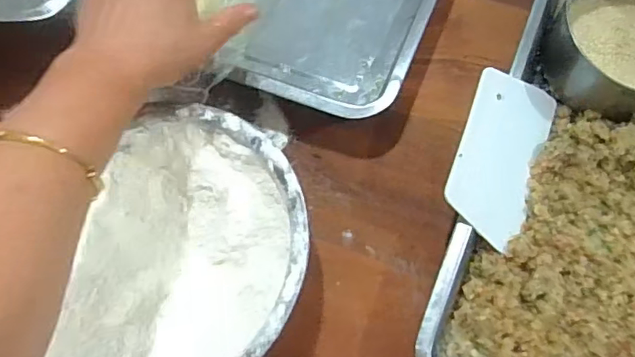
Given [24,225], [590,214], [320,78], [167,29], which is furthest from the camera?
[320,78]

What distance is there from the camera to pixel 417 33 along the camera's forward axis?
0.469m

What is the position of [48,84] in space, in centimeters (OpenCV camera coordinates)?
(-15.7, -5.9, 36.0)

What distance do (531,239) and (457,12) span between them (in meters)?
0.250

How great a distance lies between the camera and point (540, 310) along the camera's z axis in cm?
40.7

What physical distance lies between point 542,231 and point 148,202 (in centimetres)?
33.0

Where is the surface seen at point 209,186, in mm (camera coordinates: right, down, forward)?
(-82, 4, 463)

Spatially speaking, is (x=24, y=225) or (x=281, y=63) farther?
(x=281, y=63)

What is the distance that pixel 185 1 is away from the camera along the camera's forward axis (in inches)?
16.09

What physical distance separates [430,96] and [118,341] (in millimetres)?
324

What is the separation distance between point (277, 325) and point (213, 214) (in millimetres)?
126

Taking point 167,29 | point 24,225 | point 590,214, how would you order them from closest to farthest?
1. point 24,225
2. point 167,29
3. point 590,214

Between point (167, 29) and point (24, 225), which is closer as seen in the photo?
point (24, 225)

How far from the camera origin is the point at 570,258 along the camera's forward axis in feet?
1.393

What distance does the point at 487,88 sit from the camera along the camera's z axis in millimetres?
421

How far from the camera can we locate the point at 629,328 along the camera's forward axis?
39.0cm

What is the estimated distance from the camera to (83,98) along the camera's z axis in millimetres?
352

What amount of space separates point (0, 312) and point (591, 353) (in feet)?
1.251

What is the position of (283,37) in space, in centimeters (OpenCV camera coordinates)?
(-3.1, -14.0, 53.8)

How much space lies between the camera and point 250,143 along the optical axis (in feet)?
1.417

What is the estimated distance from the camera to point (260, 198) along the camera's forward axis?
446 millimetres

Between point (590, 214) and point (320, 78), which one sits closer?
point (590, 214)

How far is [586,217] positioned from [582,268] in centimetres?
4.6
